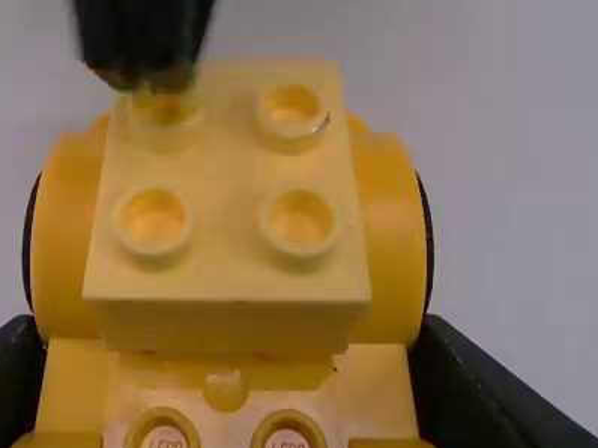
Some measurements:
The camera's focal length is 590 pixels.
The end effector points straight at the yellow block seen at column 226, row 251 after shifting 0.1 centimetres to the right and 3.1 centimetres up.
